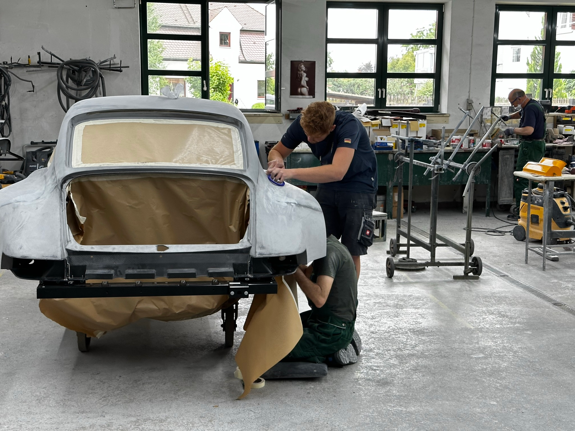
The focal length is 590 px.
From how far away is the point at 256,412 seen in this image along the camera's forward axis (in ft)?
10.0

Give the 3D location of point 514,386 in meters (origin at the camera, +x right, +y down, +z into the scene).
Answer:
(1.31, 0.99, 3.39)

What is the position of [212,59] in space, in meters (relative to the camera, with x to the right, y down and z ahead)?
(-1.32, -2.74, 10.30)

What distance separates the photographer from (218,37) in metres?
10.8

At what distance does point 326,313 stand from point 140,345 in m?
1.32

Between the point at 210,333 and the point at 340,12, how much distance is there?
24.0 ft

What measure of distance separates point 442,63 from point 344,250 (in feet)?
24.9

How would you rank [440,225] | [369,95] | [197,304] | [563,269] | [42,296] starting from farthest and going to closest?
[369,95], [440,225], [563,269], [197,304], [42,296]

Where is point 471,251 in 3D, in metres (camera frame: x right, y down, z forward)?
(1.80, 0.36, 5.74)

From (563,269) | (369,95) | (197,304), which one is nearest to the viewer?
(197,304)

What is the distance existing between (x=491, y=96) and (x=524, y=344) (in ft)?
23.5

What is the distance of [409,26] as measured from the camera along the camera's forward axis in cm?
1012

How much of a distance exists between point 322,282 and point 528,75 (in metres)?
8.69

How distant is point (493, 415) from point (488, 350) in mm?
931

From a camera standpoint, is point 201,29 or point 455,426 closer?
point 455,426

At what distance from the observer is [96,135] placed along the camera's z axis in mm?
3377

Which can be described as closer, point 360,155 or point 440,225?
point 360,155

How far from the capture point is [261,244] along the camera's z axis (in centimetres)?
304

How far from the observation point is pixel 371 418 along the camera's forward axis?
301 centimetres

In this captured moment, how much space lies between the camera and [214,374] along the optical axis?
350 cm

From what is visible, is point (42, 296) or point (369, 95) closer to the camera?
point (42, 296)

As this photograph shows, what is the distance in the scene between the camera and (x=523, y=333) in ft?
14.0

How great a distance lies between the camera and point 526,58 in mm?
10414
